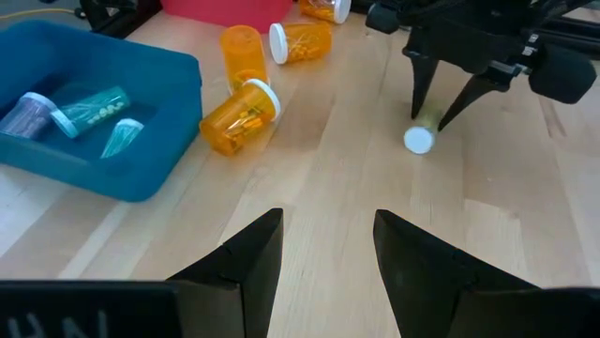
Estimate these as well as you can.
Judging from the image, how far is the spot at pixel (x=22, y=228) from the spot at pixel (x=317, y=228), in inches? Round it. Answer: ~9 inches
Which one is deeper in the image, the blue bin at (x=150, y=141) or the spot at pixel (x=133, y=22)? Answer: the spot at pixel (x=133, y=22)
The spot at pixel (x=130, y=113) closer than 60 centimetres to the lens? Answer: yes
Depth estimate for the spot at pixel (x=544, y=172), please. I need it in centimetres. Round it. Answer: ~30 centimetres
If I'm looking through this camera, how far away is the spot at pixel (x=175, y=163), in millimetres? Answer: ~276 millimetres
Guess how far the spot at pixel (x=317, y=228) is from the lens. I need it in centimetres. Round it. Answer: ~25 centimetres
